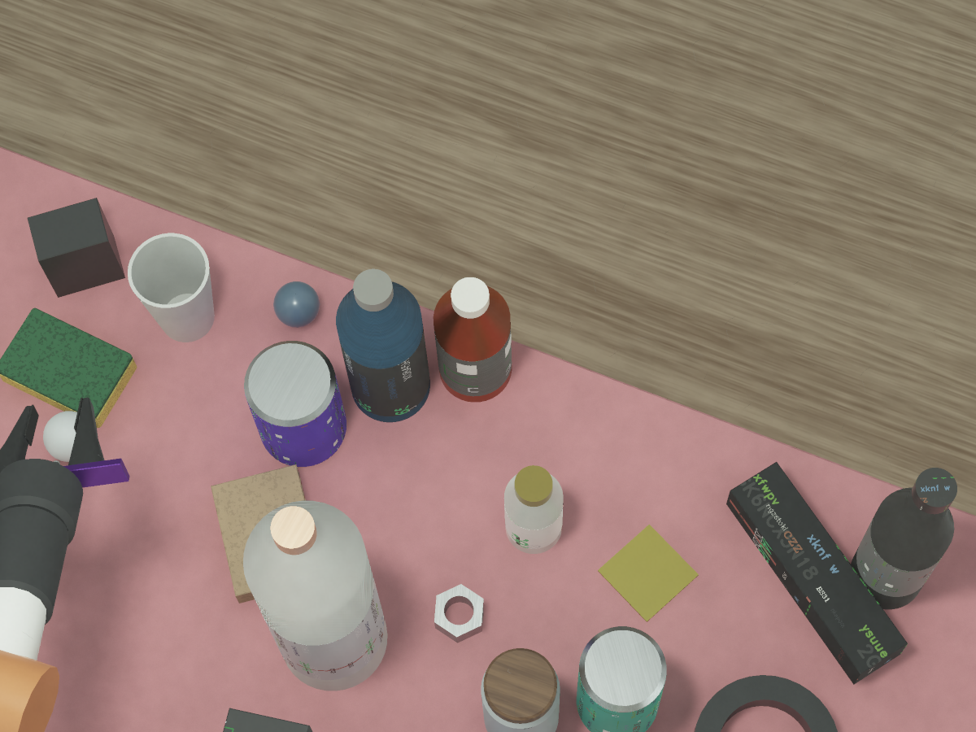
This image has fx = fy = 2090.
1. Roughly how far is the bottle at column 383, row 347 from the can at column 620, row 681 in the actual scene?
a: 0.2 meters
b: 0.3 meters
b
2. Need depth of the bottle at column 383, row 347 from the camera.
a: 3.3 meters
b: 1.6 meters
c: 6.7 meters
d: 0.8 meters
b
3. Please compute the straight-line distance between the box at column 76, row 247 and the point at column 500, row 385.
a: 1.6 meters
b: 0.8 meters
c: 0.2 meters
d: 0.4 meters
d
